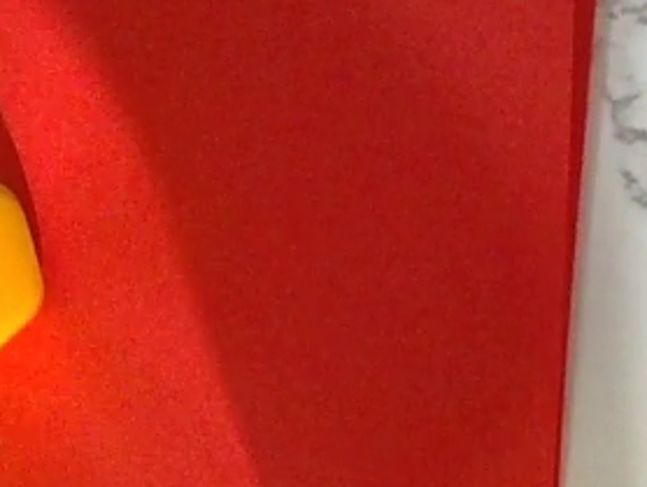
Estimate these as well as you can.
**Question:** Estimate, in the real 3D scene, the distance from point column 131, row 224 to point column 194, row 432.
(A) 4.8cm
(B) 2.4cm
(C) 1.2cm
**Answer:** (B)

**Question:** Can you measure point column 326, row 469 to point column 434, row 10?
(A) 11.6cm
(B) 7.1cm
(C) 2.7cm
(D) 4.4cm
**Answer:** (D)

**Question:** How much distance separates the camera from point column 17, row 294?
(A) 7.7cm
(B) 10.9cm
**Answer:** (B)

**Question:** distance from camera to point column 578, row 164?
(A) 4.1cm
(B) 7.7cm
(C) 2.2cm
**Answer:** (B)

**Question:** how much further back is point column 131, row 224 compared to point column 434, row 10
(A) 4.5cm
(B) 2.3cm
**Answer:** (B)

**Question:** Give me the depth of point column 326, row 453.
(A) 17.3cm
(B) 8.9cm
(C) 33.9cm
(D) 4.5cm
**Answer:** (B)

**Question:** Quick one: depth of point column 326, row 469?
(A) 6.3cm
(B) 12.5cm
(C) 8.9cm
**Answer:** (C)

